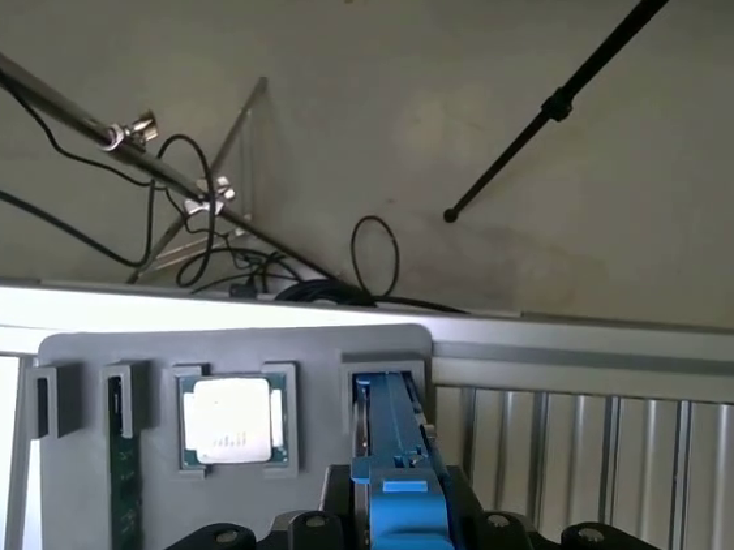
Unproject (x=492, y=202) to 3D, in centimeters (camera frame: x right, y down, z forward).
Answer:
(27.1, -15.7, 112.4)

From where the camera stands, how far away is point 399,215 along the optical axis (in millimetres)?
1113

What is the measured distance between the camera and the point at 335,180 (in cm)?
111.1

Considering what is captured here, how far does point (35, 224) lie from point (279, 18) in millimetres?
690

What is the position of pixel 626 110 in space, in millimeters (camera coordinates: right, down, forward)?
(576, -366, 1153)

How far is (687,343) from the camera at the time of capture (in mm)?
282

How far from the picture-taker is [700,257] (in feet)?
3.726

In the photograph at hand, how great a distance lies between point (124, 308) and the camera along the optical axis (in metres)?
0.273

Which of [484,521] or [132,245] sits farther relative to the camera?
[132,245]

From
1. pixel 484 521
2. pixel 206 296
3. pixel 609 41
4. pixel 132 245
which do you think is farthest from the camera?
pixel 132 245

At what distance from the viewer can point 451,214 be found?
1093 millimetres

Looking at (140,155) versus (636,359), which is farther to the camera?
(140,155)

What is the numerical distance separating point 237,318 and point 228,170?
89.4cm

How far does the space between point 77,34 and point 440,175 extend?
0.852 meters

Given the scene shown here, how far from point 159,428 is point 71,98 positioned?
3.613 feet

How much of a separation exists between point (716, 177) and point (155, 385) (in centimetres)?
128.2

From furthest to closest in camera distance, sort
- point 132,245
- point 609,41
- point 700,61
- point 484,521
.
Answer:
point 700,61, point 132,245, point 609,41, point 484,521

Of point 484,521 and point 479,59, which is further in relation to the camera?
point 479,59

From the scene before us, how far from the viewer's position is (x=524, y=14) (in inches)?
45.66

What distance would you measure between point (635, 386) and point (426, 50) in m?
1.025

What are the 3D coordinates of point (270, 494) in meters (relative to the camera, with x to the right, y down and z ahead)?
(-0.051, 0.115, 0.263)

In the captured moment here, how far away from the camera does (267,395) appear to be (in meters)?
0.256

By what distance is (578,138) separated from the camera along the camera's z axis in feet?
3.751
